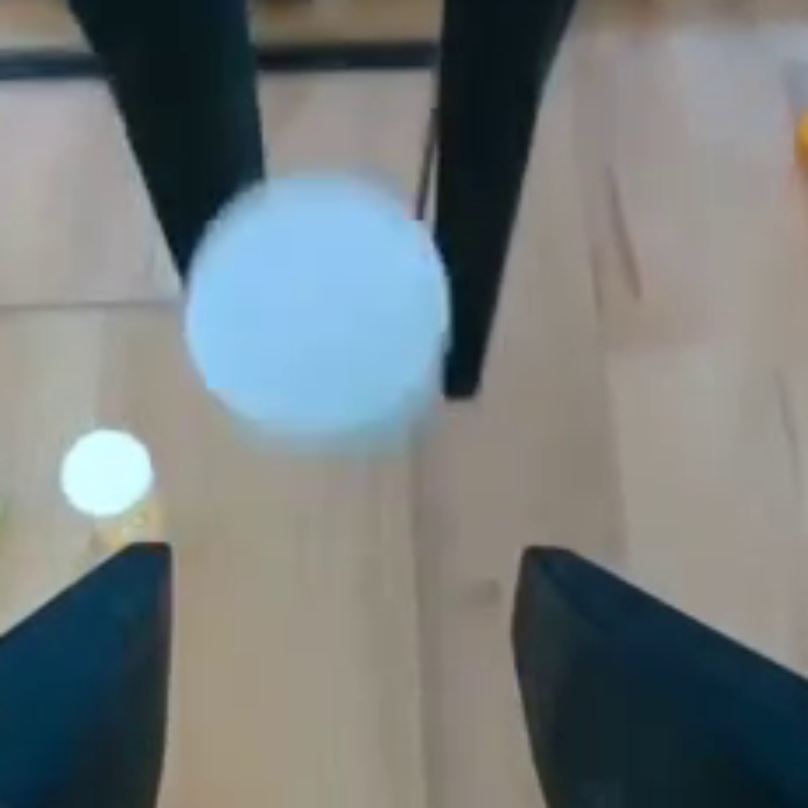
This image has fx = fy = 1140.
- Wider than 3.8 cm? I mean the white cap. (Y/N)
- N
- What depth would a depth sensor at the camera report for the white cap? Answer in centimeters. Roughly is fine.
- 12 cm
